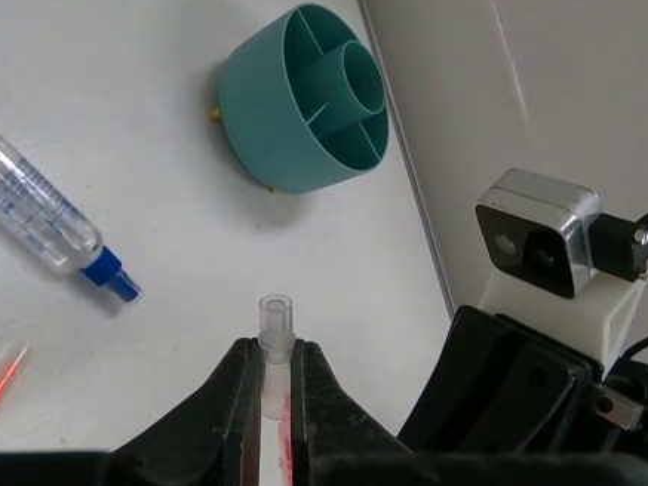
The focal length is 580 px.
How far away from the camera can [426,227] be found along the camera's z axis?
2.587ft

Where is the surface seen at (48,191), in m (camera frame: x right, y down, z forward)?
(-0.167, -0.031, 0.346)

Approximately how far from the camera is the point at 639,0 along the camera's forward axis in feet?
2.14

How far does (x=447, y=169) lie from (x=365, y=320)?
298 mm

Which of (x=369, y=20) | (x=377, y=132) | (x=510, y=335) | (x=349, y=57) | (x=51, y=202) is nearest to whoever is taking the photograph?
(x=510, y=335)

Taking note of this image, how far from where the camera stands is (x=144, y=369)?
39.7 cm

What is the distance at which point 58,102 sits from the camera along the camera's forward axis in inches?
15.64

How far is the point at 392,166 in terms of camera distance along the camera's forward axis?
29.58 inches

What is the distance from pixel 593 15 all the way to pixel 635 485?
75.8cm

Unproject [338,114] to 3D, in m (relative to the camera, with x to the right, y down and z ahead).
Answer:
(0.012, -0.105, 0.491)

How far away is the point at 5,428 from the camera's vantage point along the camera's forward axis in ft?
1.04

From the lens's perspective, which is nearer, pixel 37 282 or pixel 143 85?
pixel 37 282

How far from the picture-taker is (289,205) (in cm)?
56.8

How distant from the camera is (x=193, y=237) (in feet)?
1.52

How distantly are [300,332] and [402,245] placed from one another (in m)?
0.24

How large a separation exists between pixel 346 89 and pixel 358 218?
0.21m

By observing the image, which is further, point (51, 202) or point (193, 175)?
point (193, 175)

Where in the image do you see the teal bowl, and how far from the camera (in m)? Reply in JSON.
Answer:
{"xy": [263, 117], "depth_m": 0.470}
